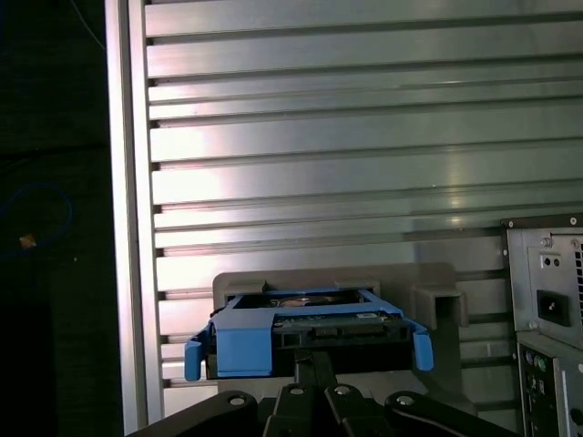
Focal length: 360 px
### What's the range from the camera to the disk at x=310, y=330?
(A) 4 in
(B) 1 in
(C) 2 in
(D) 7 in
D

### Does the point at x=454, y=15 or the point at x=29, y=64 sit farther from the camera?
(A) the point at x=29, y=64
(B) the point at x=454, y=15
A

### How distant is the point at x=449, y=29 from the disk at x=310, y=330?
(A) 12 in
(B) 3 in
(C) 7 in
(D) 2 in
A

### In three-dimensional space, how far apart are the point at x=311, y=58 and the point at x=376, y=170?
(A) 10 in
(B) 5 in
B

